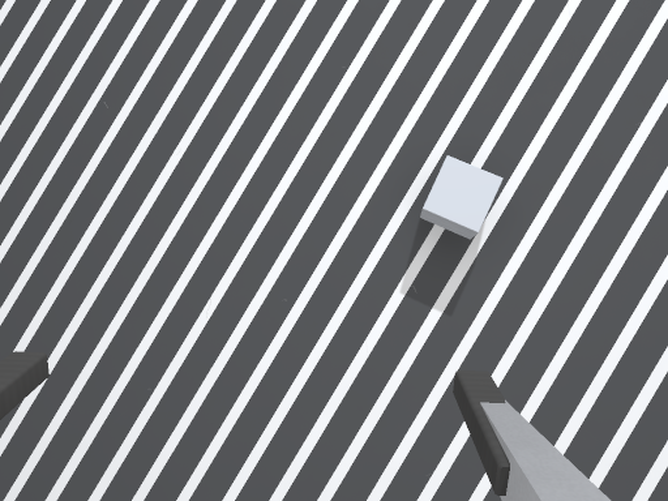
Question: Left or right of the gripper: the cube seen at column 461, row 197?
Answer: right

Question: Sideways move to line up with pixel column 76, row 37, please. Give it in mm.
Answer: left 208 millimetres

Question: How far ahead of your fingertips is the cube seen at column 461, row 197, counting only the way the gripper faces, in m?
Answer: 0.223 metres

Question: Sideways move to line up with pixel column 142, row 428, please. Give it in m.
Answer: left 0.133 metres

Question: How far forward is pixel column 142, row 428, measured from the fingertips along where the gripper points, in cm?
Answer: 22.9 centimetres

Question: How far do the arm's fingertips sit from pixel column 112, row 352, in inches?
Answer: 12.7 inches

